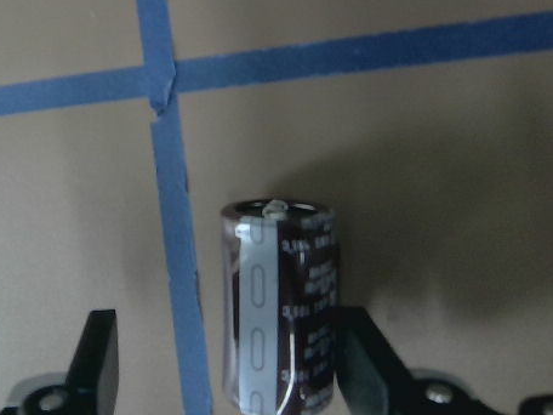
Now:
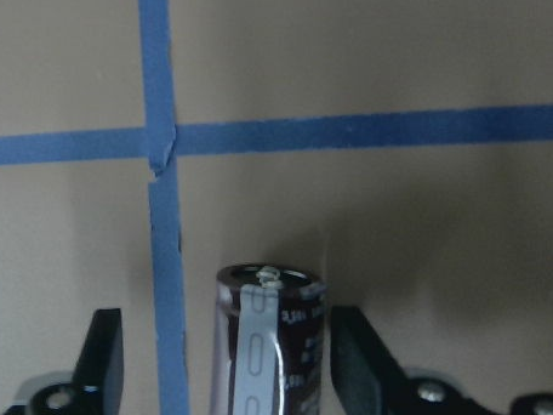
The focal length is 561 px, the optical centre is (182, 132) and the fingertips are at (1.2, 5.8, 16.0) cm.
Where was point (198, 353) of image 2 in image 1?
[210, 293]
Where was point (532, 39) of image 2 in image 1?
out of view
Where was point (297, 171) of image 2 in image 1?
[303, 101]
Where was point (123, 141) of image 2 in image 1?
[121, 82]
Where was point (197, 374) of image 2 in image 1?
[211, 313]
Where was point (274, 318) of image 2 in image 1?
[274, 248]
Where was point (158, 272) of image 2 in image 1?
[166, 214]
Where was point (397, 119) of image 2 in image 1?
[405, 38]
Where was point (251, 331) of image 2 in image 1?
[252, 263]
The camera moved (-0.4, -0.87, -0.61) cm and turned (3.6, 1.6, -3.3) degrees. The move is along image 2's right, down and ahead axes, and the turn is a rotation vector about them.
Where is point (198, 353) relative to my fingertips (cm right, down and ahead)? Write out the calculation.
Same point in image 1: (210, 293)
Lens distortion: small
Corrected for the turn = (210, 293) rotated by (-3.6, -1.6, 3.3) degrees = (184, 333)
Parallax in y = 333 - 353 = -20 px
Pixels from centre = 333 - 132 = 201 px
Depth = (focal length × move down - pixels from centre × move ahead) / parallax = (561 × (-0.87) - 201 × (-0.61)) / (-20) = (-488.07 - (-122.61)) / (-20) = -365.46 / (-20) = 18.3 cm
Right of the camera = (x - centre x) × depth / focal length = (198 - 182) × 18.3 / 561 = 0.5 cm
Down from the camera = (y - centre y) × depth / focal length = (353 - 132) × 18.3 / 561 = 7.2 cm
Offset = (right, down, depth) - fingertips = (0.5, 7.2, 18.3) - (1.2, 5.8, 16.0) = (-0.7, 1.4, 2.3) cm
Would the fingertips close on that exact spot? no
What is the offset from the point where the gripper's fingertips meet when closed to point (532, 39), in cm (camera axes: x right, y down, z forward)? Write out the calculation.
Same point in image 1: out of view, so can't triangulate
Estimated depth ≈ 15.1 cm
Right of the camera = (x - centre x) × depth / focal length = (532 - 182) × 15.1 / 561 = 9.4 cm
Down from the camera = (y - centre y) × depth / focal length = (39 - 132) × 15.1 / 561 = -2.5 cm
Offset = (right, down, depth) - fingertips = (9.4, -2.5, 15.1) - (1.2, 5.8, 16.0) = (8.2, -8.3, -0.9) cm
Would the fingertips close on that exact spot? no
